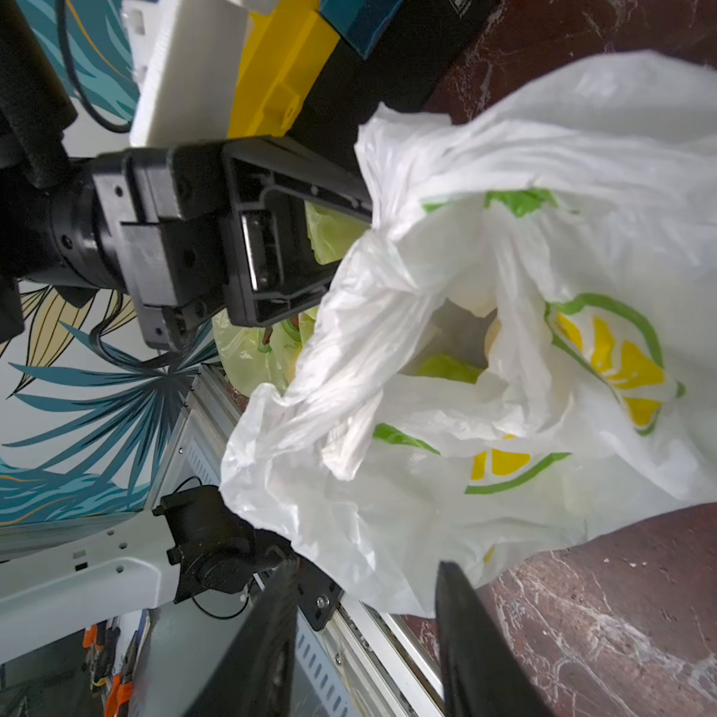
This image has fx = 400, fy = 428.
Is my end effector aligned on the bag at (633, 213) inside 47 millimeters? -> No
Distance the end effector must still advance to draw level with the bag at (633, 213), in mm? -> 25 millimeters from the fingertips.
